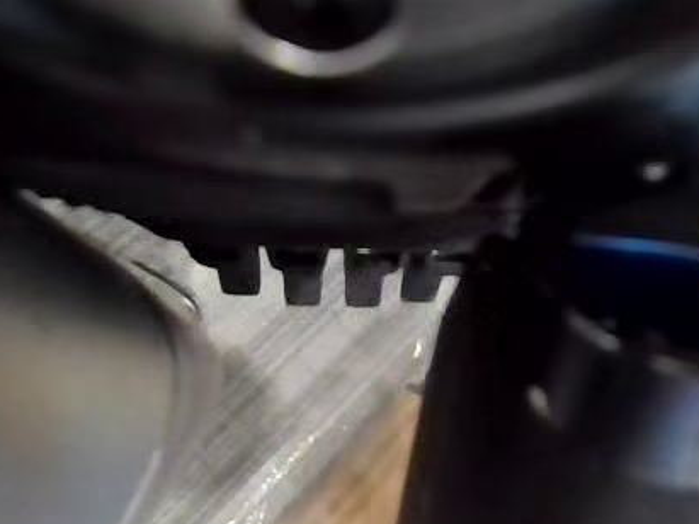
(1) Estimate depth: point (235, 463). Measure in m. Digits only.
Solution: 0.671
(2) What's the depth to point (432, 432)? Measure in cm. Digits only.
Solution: 6.4
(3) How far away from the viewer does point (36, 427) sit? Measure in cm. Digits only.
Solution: 5.7
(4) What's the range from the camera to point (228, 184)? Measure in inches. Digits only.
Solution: 2.5
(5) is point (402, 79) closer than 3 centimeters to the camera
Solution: nope
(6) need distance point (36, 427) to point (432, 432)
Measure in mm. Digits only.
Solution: 48
